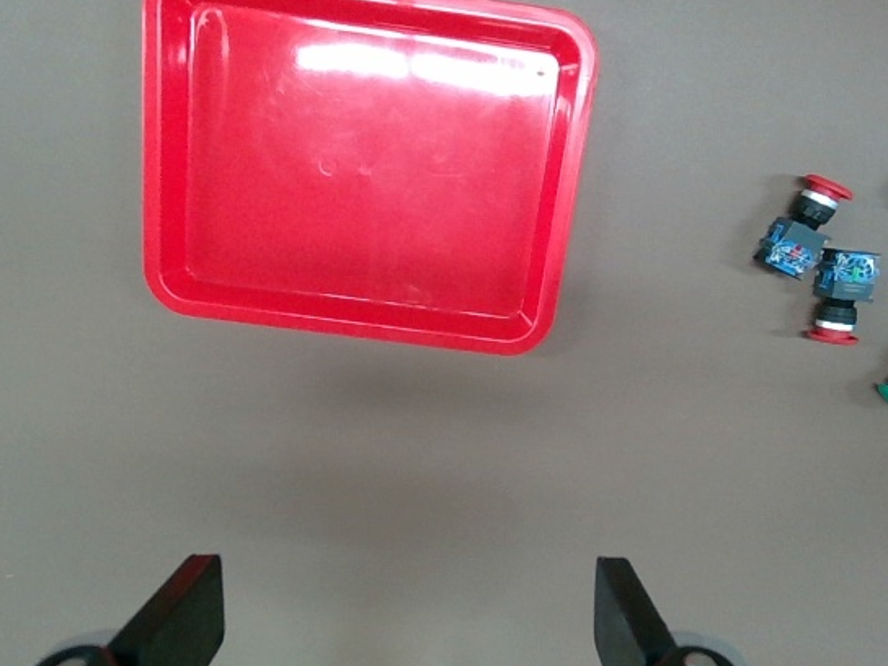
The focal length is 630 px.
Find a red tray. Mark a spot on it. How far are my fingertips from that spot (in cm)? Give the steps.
Where the fingertips would meet: pixel (411, 571), depth ≈ 16.4 cm
Red tray: pixel (168, 146), depth ≈ 48.7 cm
Forward = object depth − fingertip depth = 48.7 − 16.4 = 32.3 cm
Right of the fingertips ≈ -20.8 cm
Down from the fingertips ≈ -20.6 cm
Distance = √(forward² + right² + down²) = √(32.3² + (-20.8)² + (-20.6)²) = 43.6 cm
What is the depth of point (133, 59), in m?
0.486
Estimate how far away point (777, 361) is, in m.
0.557
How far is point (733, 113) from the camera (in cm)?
50.1
